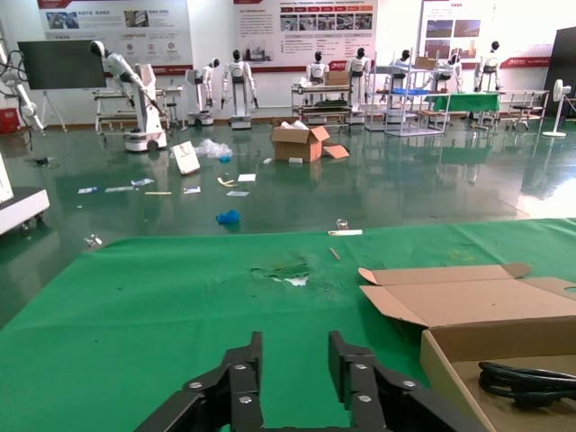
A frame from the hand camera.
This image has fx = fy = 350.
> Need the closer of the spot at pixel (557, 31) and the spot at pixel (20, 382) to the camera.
spot at pixel (20, 382)
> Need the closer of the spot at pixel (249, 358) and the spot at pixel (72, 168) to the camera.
spot at pixel (249, 358)
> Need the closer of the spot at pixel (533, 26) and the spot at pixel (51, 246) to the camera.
spot at pixel (51, 246)
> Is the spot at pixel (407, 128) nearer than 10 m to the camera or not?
Yes
